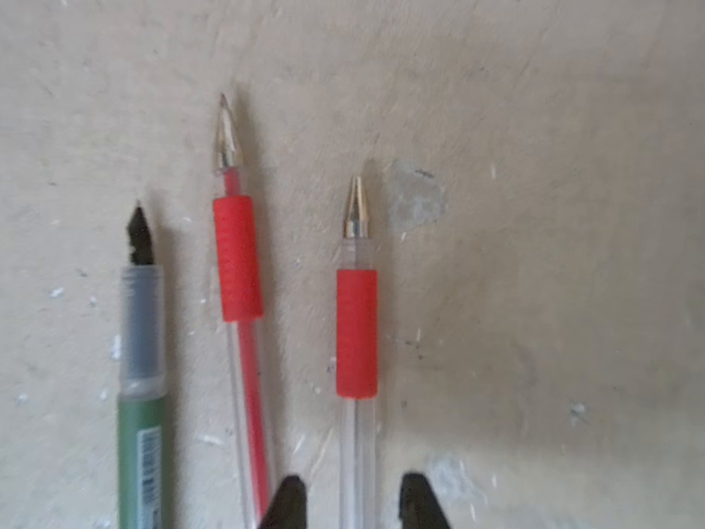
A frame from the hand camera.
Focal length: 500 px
(1) Estimate the distance from the camera to the uncapped red-grip pen located at (356, 332). Measure in inches. Just the number.
Solution: 4.9
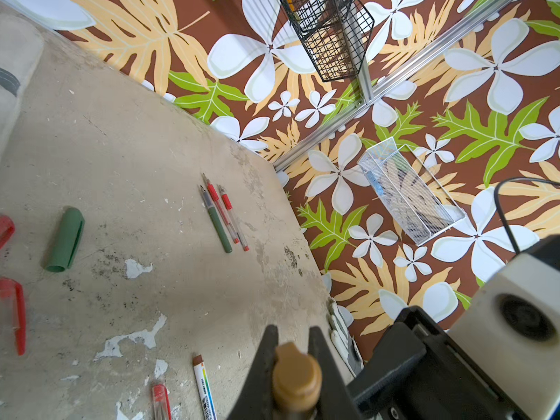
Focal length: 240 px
(2) Estimate the distance from the camera to the spot at (289, 246). Measure in inches. Just the number.
Solution: 24.5
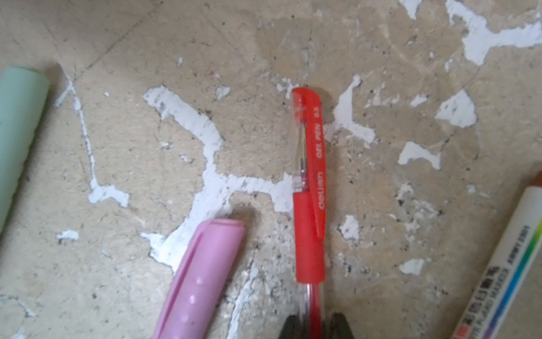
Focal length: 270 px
(3) Estimate the distance from the camera to the capped red pen located at (308, 239). Measure in inches. Just the number.
Solution: 3.5
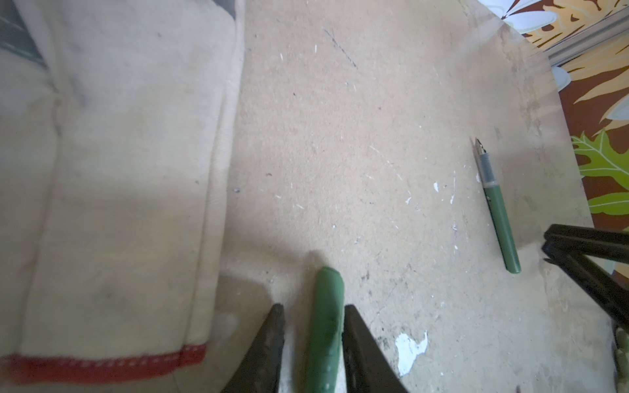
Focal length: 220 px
(4) Estimate the distance from the camera to the work glove located at (119, 170). Measure in inches. Just the number.
Solution: 2.7
